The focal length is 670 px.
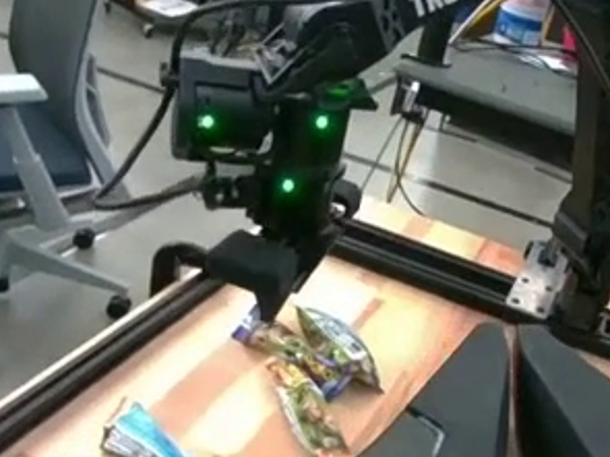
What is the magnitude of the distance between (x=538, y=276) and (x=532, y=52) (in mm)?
661

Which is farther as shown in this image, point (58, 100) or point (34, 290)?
point (34, 290)

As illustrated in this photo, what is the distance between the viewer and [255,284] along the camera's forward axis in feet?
1.73

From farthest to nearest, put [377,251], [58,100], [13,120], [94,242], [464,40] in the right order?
[94,242], [58,100], [13,120], [464,40], [377,251]

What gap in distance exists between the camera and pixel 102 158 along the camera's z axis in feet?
5.76

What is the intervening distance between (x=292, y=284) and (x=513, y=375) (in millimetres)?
512

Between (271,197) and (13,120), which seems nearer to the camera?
(271,197)

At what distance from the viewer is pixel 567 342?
0.72 metres

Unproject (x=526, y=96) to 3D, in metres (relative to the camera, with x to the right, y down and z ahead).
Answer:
(0.361, -0.217, 1.050)

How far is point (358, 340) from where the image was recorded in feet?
2.13

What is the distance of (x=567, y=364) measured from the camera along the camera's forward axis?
0.08 metres

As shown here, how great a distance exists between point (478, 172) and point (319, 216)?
2915 millimetres

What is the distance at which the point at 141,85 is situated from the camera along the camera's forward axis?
3597 mm

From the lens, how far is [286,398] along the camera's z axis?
589 millimetres

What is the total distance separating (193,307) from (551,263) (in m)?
0.44

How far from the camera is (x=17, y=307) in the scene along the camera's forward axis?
6.628 ft

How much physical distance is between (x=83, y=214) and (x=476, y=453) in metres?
1.87

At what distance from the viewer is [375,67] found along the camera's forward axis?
0.50 metres

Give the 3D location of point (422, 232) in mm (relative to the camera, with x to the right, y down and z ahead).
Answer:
(161, 6, 894)

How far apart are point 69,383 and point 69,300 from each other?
5.064ft

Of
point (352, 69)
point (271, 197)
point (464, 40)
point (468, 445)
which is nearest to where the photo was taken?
point (468, 445)

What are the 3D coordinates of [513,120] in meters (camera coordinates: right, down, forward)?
(0.325, -0.169, 1.007)

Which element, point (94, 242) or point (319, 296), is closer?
point (319, 296)
